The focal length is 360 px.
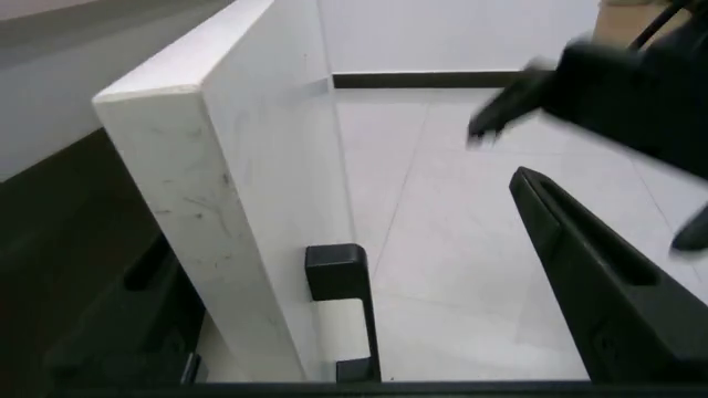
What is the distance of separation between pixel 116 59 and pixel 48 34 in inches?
1.75

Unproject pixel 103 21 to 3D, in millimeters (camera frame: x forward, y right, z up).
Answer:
(209, -145, 106)

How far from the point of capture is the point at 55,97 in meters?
0.193

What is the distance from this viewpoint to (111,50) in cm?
22.1

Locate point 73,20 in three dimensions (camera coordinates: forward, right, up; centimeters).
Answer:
(19.2, -14.9, 9.8)

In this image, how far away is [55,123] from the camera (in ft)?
0.640

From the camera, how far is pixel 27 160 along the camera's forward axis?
185 millimetres

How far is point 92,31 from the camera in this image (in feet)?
0.670

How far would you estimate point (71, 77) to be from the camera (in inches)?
7.82

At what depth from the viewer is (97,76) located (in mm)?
215

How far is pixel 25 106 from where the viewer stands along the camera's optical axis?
180 mm

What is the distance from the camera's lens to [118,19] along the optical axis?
0.218m

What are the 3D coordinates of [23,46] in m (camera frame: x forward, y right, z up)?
(0.173, -0.158, 0.075)
